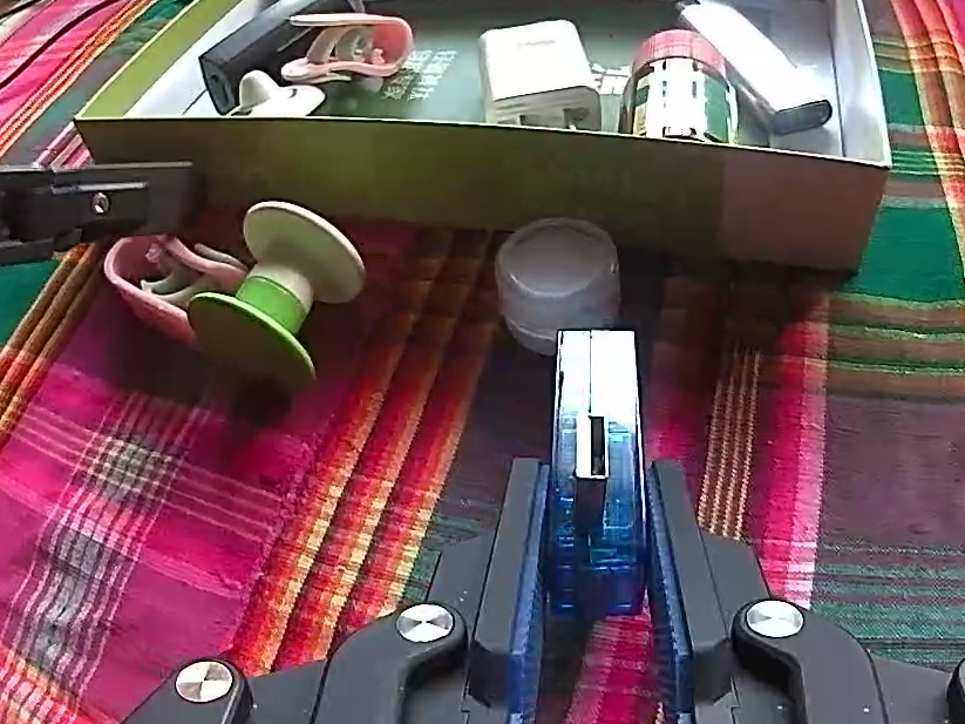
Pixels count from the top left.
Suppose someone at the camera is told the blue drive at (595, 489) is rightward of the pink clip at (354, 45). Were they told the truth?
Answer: yes
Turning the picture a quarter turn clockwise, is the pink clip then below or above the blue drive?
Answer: above
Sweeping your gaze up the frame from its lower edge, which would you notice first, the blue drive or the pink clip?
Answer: the blue drive
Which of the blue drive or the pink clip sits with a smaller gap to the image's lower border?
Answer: the blue drive
